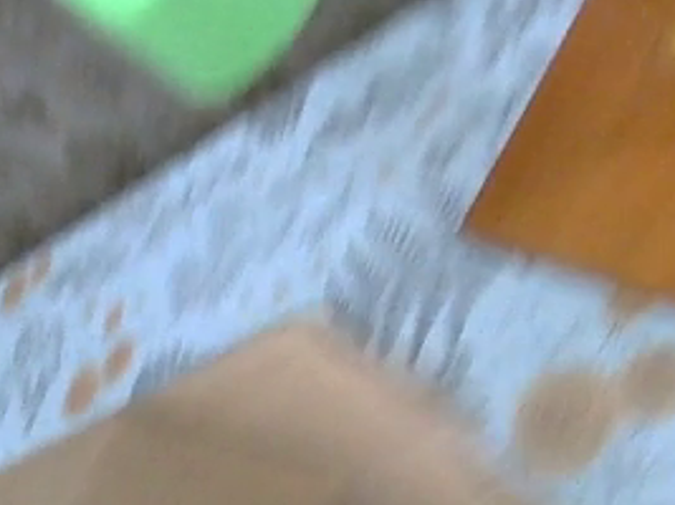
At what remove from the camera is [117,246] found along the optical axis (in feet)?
2.312

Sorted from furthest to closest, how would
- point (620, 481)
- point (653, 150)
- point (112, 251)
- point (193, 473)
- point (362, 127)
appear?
1. point (112, 251)
2. point (362, 127)
3. point (653, 150)
4. point (620, 481)
5. point (193, 473)

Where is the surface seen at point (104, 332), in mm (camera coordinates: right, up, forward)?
(-160, -55, 663)

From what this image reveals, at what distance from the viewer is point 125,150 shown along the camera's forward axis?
28.14 inches

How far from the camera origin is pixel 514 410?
414mm

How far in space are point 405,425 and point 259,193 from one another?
1.420ft

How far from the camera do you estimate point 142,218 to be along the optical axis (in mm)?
697

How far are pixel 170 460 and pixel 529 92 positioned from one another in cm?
34.1

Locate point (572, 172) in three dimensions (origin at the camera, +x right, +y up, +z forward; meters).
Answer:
(0.096, 0.032, 0.426)

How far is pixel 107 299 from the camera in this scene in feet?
2.244

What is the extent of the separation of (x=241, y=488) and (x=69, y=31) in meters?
0.487

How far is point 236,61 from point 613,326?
18.4 centimetres

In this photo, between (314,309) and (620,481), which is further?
(314,309)

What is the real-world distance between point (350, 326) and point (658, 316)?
16.1 centimetres

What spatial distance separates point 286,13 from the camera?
31.6cm

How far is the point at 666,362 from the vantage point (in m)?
0.378

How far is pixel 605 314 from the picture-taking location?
0.405 metres

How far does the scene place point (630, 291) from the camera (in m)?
0.402

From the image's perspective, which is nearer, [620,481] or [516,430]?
[620,481]

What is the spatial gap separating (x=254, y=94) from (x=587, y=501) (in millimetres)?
380

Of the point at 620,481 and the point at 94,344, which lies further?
the point at 94,344

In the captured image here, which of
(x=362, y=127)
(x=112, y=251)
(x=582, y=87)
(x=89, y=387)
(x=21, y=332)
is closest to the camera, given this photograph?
(x=582, y=87)

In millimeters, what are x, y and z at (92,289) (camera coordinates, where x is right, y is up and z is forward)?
(-178, -27, 704)
